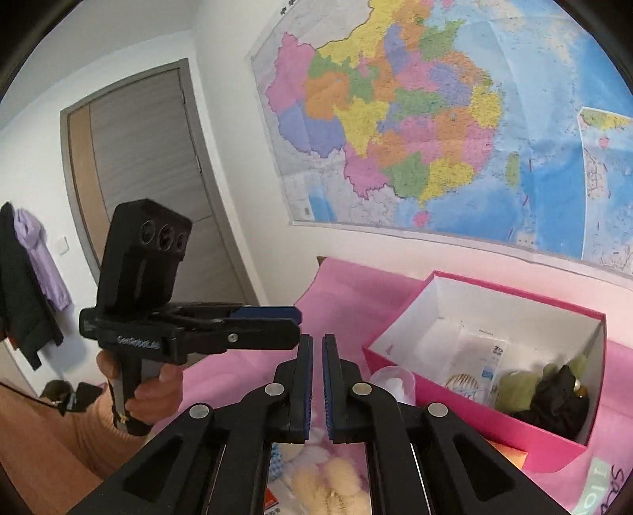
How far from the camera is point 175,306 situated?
183 mm

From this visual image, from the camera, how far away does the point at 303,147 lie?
1.818ft

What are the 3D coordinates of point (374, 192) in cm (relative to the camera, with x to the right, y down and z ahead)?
(10.6, -16.4, 43.7)

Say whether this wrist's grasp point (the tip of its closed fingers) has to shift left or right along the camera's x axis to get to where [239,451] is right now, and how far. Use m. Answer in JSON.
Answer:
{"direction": "left", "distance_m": 0.023}

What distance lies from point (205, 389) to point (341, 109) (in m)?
0.59

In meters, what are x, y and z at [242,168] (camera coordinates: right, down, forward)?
(-0.338, -0.488, 0.972)

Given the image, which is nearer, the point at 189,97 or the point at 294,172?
the point at 294,172

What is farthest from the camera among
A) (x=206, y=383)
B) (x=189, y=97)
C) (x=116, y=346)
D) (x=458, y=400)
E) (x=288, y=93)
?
(x=189, y=97)

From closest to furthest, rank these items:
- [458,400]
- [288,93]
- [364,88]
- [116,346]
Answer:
[116,346], [458,400], [364,88], [288,93]

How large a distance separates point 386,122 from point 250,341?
388 mm

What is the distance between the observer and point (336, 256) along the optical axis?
2.157 feet

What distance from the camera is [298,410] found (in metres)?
0.07

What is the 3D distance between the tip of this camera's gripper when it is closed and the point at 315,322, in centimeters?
37.8

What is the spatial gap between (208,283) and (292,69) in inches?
47.93

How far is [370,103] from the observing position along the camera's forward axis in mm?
335

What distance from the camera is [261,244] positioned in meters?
1.19

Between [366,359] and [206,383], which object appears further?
[206,383]

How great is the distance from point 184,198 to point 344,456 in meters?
1.39

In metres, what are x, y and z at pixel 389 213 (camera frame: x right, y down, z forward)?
(0.133, -0.121, 0.431)

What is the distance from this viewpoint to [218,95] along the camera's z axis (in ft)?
2.81

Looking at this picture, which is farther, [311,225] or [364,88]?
[311,225]

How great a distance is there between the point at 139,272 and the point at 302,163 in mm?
552

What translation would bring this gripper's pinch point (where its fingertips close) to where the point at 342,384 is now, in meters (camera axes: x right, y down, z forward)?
(0.008, 0.005, -0.041)

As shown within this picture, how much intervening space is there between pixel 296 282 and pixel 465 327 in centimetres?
74.4

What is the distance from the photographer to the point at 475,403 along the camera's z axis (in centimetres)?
15.5

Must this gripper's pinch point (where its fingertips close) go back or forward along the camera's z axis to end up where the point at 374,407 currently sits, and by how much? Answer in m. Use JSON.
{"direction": "back", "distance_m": 0.058}

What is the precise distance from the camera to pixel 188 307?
182 millimetres
